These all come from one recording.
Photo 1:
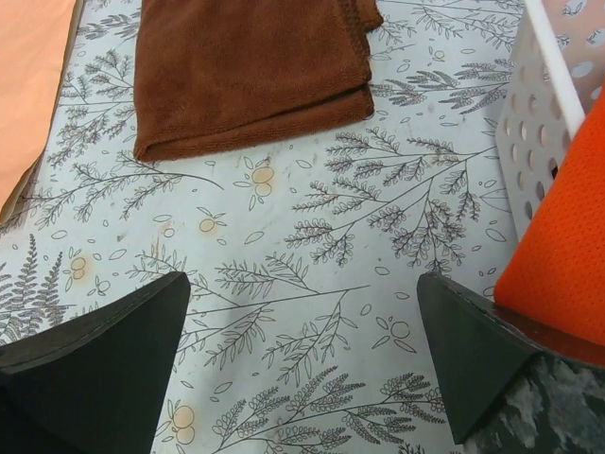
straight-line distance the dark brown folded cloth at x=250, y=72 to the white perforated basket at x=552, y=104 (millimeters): 164
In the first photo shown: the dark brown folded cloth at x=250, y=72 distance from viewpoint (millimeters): 244
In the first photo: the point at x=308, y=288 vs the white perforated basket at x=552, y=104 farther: point at x=308, y=288
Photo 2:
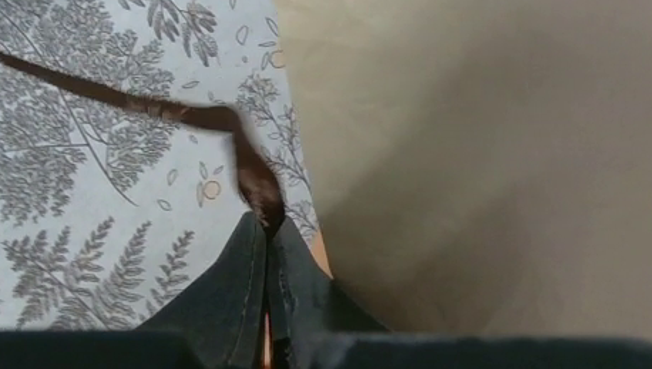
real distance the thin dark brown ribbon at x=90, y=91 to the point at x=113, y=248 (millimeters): 75
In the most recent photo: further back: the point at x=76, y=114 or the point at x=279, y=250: point at x=76, y=114
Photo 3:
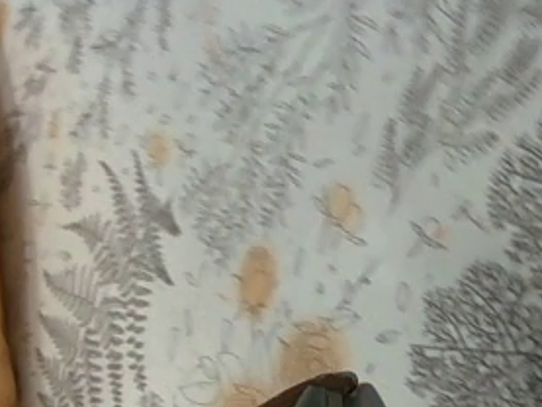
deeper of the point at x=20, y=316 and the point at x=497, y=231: point at x=20, y=316
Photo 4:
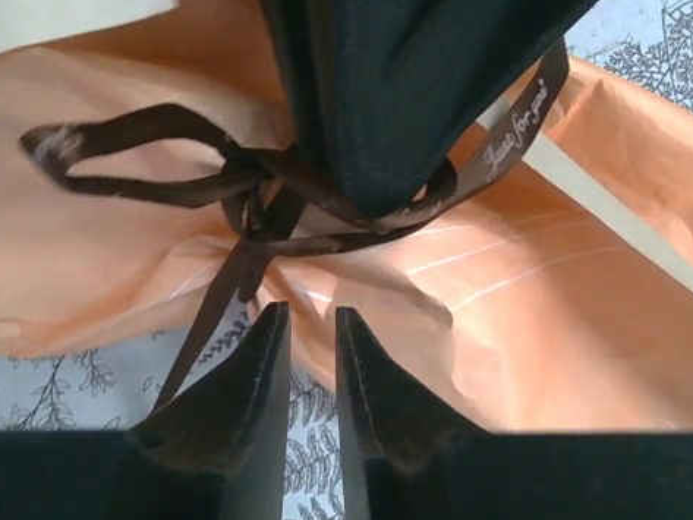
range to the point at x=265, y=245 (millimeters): 158
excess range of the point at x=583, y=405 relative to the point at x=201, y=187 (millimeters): 23
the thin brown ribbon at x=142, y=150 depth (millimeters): 139
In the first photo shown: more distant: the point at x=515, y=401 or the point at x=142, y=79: point at x=142, y=79
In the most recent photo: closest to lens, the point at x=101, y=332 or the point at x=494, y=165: point at x=494, y=165
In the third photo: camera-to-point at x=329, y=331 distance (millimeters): 244
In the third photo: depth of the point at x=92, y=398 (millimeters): 358
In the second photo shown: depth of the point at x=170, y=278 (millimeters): 244
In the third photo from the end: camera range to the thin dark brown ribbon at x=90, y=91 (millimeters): 274
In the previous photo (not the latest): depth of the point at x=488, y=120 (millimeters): 205
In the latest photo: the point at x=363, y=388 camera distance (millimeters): 95
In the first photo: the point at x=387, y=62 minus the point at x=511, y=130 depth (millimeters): 65
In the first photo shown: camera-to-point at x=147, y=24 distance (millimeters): 283
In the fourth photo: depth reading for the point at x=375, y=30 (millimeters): 101
